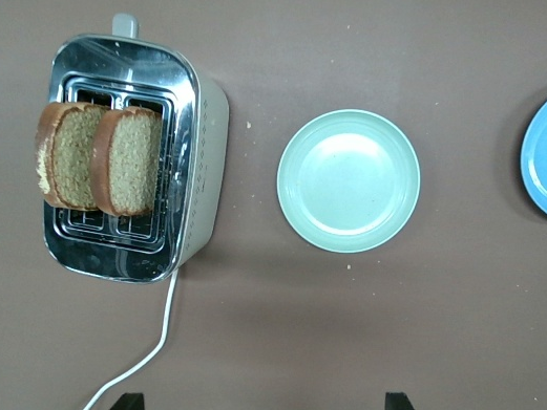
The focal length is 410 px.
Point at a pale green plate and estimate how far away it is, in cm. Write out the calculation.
Position in the image: (349, 180)
Opposite edges: (276, 181), (420, 181)
Size in the image = 420 - 276 = 144 px
Actual size: about 20.1 cm
Depth = focal length * actual size / size in the image = 410 * 20.1 / 144 = 57.2 cm
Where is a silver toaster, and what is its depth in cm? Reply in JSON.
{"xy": [200, 149], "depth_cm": 43.4}
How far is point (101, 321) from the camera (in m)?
0.649
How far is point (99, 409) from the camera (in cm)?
68.3
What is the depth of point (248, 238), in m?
0.613
